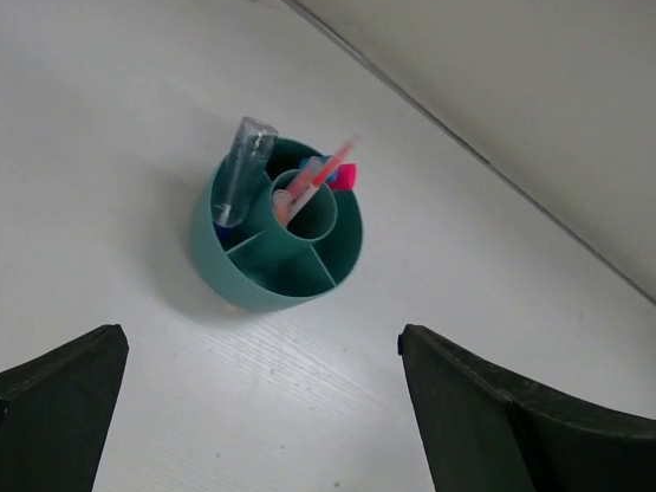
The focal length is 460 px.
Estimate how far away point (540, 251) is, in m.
0.69
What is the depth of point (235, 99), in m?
0.52
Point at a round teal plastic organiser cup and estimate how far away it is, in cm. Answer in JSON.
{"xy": [275, 266], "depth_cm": 43.9}
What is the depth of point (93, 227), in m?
0.42
